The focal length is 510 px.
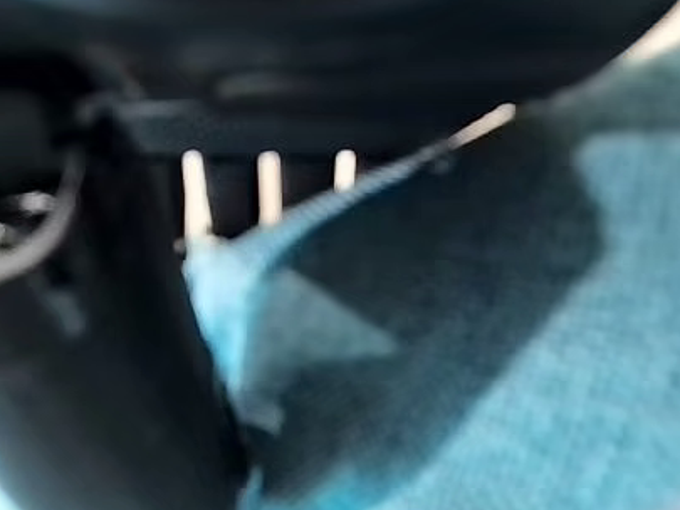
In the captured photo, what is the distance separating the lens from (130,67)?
2.23 inches

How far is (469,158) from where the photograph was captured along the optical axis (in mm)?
96

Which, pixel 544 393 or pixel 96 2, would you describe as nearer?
pixel 96 2

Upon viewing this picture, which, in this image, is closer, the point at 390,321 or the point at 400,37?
the point at 400,37

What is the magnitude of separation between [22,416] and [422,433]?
6.1 centimetres

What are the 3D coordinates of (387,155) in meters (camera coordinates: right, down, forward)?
(0.008, -0.018, 0.093)

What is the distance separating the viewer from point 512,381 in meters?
0.085

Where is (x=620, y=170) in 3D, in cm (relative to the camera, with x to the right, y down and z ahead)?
(4.6, -1.4, 8.8)

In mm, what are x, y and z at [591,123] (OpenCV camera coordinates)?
(43, -22, 91)

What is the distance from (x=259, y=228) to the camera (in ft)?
0.358

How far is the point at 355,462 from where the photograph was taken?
90 millimetres

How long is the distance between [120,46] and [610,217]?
0.253ft

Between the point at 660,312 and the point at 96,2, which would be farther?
the point at 660,312

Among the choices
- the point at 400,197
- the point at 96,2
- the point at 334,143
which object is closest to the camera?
the point at 96,2

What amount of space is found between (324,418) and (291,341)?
1.6 cm

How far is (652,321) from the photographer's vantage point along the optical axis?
0.082 meters

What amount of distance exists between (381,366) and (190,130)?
0.052m

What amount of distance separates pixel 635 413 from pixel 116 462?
0.078m

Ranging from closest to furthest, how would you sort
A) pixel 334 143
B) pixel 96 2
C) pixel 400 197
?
pixel 96 2 → pixel 334 143 → pixel 400 197

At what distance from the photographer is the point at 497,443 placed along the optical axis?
8.4cm

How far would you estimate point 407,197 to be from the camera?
0.320 feet

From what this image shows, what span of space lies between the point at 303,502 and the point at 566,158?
77 mm

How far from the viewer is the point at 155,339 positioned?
0.072m
